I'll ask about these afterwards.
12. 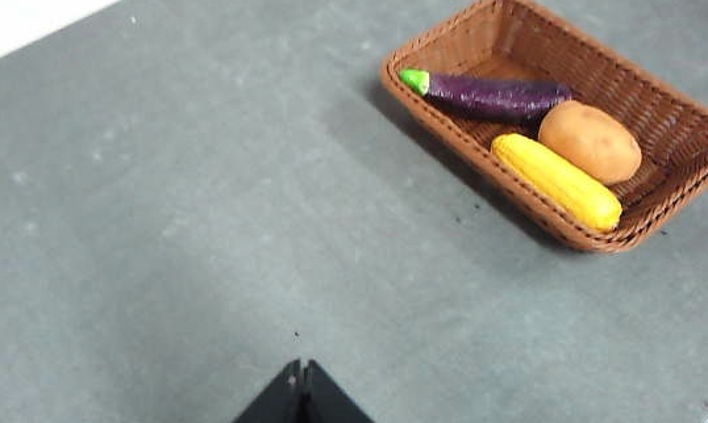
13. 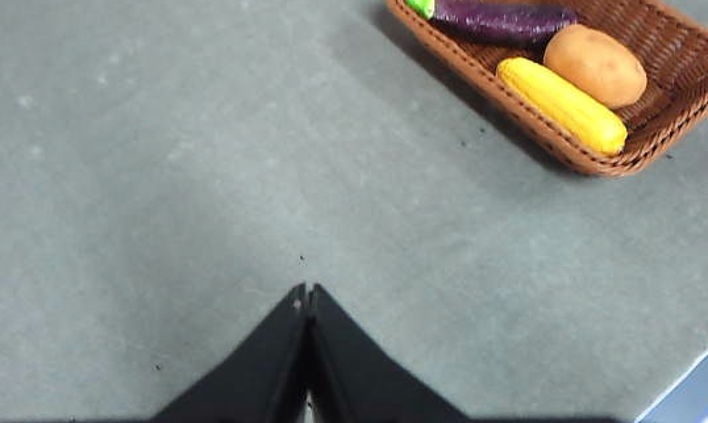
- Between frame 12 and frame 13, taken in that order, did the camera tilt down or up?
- down
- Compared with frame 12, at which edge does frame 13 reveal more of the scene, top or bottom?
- bottom
